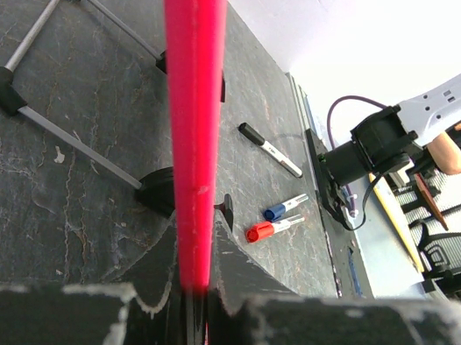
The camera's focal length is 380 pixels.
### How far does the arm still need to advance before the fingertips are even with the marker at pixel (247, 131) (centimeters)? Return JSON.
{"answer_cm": 23.4}

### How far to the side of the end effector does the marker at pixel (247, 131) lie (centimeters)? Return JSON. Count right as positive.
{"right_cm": 5.7}

